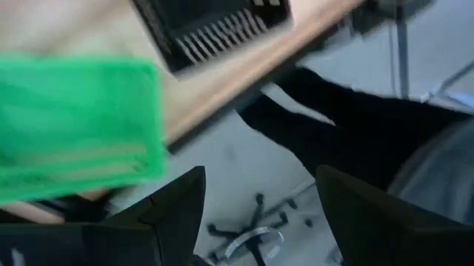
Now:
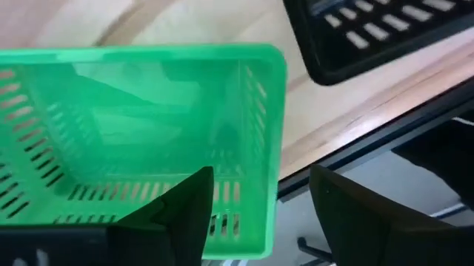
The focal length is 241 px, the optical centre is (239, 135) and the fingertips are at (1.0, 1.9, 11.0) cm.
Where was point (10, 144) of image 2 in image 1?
out of view
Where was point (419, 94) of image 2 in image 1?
[240, 80]
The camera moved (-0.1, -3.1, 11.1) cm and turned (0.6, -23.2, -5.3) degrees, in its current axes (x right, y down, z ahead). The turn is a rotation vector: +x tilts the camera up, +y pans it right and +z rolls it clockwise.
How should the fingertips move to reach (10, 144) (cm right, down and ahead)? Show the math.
Match in image 1: out of view, so can't triangulate
Estimated depth ≈ 14.5 cm
Right of the camera ≈ -14.0 cm
Down from the camera ≈ 0.5 cm
From the fingertips = (right, down, depth) - fingertips = (-14.0, 0.5, 14.5) - (1.0, 1.9, 11.0) = (-15.0, -1.4, 3.5) cm
Would the fingertips close on that exact spot? no
